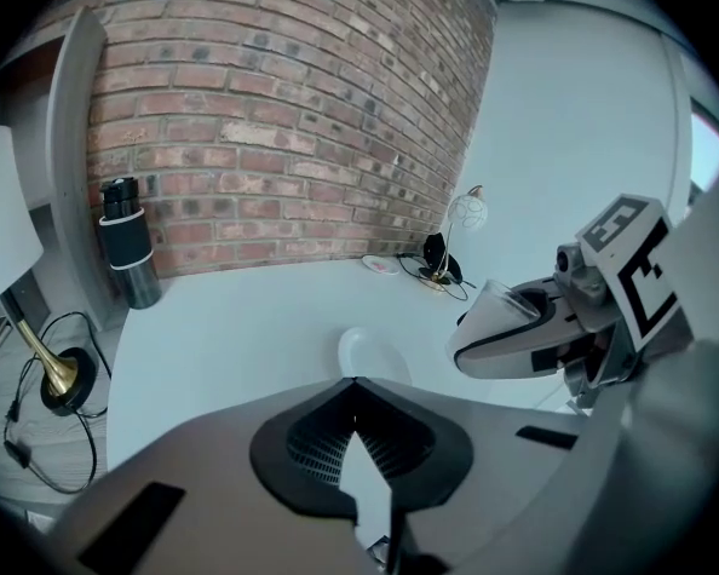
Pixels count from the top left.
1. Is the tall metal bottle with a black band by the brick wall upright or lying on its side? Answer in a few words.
It is upright.
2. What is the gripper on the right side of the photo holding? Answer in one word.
Cup
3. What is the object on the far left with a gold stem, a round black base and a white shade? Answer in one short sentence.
It is a table lamp.
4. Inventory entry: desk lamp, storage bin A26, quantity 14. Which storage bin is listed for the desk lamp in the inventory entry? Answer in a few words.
Bin A26
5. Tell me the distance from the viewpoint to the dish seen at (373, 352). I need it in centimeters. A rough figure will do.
33 centimeters
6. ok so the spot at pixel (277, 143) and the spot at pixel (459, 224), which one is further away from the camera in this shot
the spot at pixel (459, 224)
